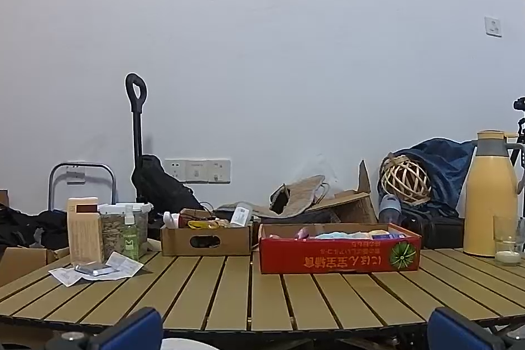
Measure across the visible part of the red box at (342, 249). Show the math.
Real span ≈ 32.4 cm
Edge pixels: (258, 249), (420, 249)
Span in pixels = 420 - 258 = 162 px
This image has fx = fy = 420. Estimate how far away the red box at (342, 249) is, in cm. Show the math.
Depth = focal length · real span / span in pixels = 420 · 32.4 / 162 = 84.0 cm
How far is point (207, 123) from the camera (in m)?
1.53
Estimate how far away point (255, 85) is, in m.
1.54
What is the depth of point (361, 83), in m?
1.58
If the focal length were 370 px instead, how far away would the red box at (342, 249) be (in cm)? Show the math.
Depth = focal length · real span / span in pixels = 370 · 32.4 / 162 = 74.0 cm
